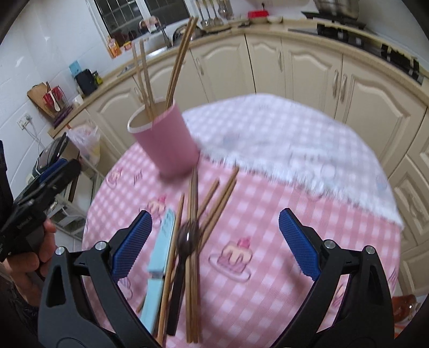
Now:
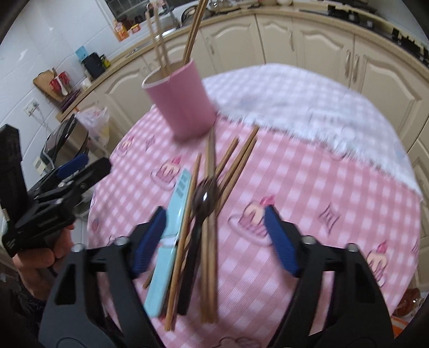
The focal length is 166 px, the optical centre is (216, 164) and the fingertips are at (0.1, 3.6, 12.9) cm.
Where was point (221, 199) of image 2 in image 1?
[202, 239]
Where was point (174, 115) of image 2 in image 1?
[158, 156]
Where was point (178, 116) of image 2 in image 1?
[162, 158]
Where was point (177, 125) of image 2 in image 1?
[162, 165]
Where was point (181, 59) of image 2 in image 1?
[165, 100]
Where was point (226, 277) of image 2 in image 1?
[207, 307]
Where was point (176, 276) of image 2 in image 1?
[164, 304]
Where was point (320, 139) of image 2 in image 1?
[298, 180]
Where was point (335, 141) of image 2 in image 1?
[313, 181]
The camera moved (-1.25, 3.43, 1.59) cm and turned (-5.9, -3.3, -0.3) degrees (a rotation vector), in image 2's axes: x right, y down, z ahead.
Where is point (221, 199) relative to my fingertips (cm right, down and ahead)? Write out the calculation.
Same point in image 1: (202, 239)
Lens distortion: too large to triangulate
Depth by eye ≈ 18.6 cm
Right of the camera = (x - centre x) · depth / focal length = (221 - 216) · 18.6 / 166 = 0.6 cm
Down from the camera = (y - centre y) · depth / focal length = (199 - 164) · 18.6 / 166 = 3.9 cm
Offset = (right, down, depth) - fingertips = (0.6, 3.9, 18.6) - (0.1, 3.6, 12.9) = (0.5, 0.3, 5.7) cm
If I closed now, would that point be between the fingertips? no
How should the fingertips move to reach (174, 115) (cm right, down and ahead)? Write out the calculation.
Same point in image 1: (158, 156)
Lens distortion: too large to triangulate
Depth by eye ≈ 22.3 cm
Right of the camera ≈ -6.0 cm
Down from the camera ≈ -7.0 cm
Offset = (right, down, depth) - fingertips = (-6.0, -7.0, 22.3) - (0.1, 3.6, 12.9) = (-6.1, -10.6, 9.4) cm
If I closed now, would that point be between the fingertips? no
